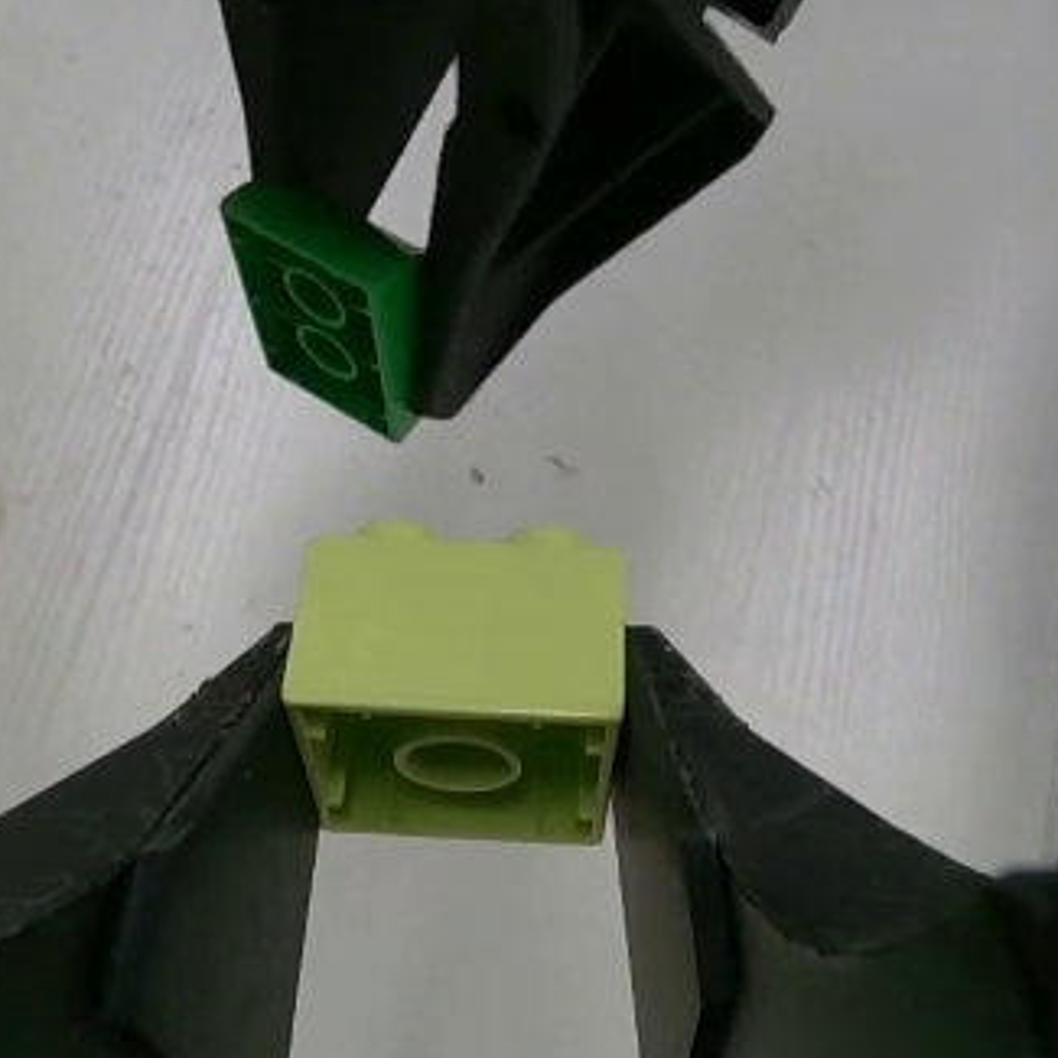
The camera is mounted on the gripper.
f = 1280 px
**Question:** Let's figure out how wide the pale yellow-green plastic brick at (454, 672) is. [cm]
**Answer:** 3 cm

**Question:** How far is the pale yellow-green plastic brick at (454, 672) from where the picture was taken? [cm]
**Answer:** 12 cm

**Question:** How far back from the lens is the bright dark green plastic brick at (323, 275)? [cm]
**Answer:** 21 cm

